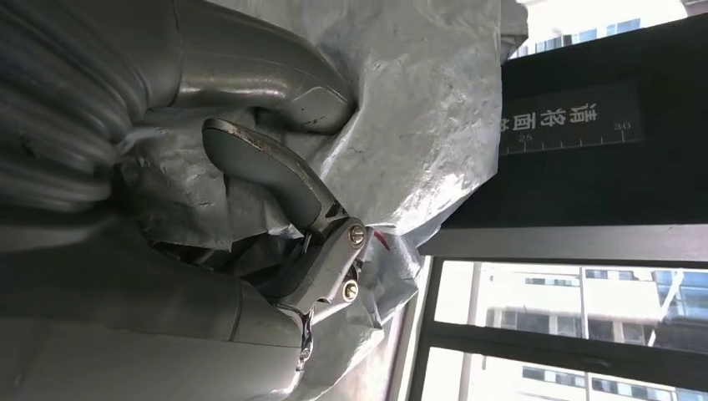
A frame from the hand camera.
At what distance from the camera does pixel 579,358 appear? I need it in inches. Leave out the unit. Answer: 74.2
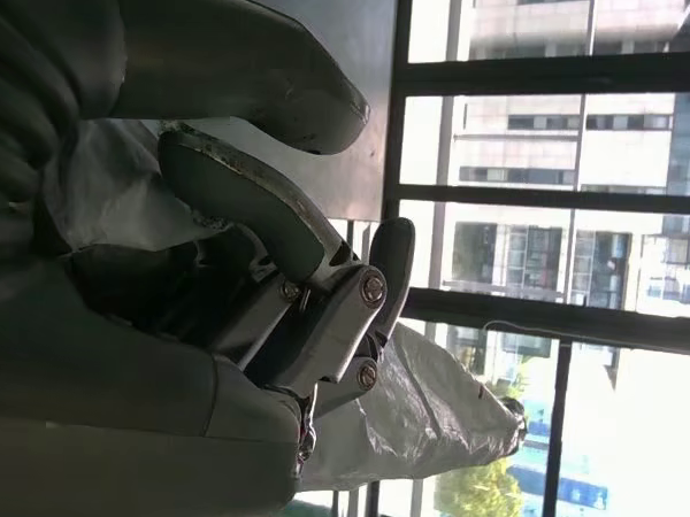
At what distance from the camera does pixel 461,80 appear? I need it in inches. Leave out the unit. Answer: 93.9
